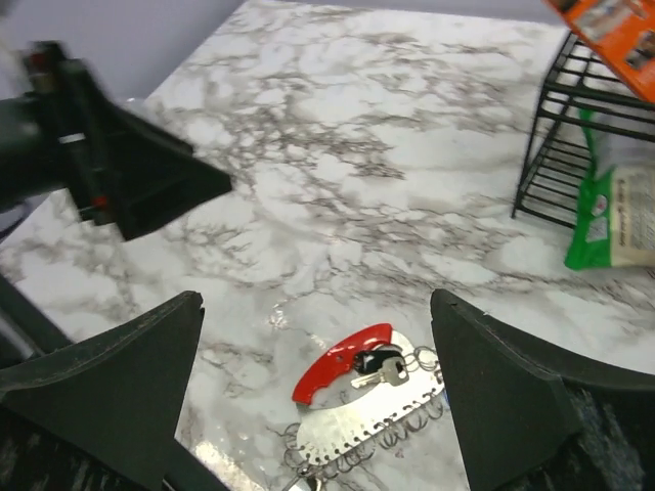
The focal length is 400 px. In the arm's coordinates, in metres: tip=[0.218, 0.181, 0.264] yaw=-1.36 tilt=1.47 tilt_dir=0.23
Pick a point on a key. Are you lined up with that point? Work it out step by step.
Key: pixel (392, 372)
Going straight down, the gripper lands at: (400, 425)
Offset right in the image ≈ -0.002 m
Offset up in the image ≈ 0.047 m
Image right, in the arm's axes = (cos(yaw), sin(yaw)) = (cos(-1.36), sin(-1.36)) = (0.209, -0.978)
Image up, in the arm's axes = (-sin(yaw), cos(yaw)) = (0.978, 0.209)
Move = offset right × image right + offset up × image up = -0.002 × (0.209, -0.978) + 0.047 × (0.978, 0.209) = (0.046, 0.012) m
Goal = tip + move = (0.218, 0.181) + (0.046, 0.012) = (0.264, 0.193) m
Distance to move = √(0.046² + 0.012²) = 0.048 m
Lined up (within 0.02 m)? 0.048 ≥ 0.02, so no
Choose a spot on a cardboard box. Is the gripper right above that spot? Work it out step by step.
Cardboard box: pixel (617, 28)
Going straight down, the gripper lands at: (400, 425)
Offset right in the image ≈ 0.190 m
Offset up in the image ≈ 0.197 m
Image right, in the arm's axes = (cos(yaw), sin(yaw)) = (cos(-1.36), sin(-1.36)) = (0.209, -0.978)
Image up, in the arm's axes = (-sin(yaw), cos(yaw)) = (0.978, 0.209)
Move = offset right × image right + offset up × image up = 0.190 × (0.209, -0.978) + 0.197 × (0.978, 0.209) = (0.232, -0.145) m
Goal = tip + move = (0.218, 0.181) + (0.232, -0.145) = (0.450, 0.036) m
Distance to move = √(0.232² + (-0.145)²) = 0.274 m
Lined up (within 0.02 m)? 0.274 ≥ 0.02, so no
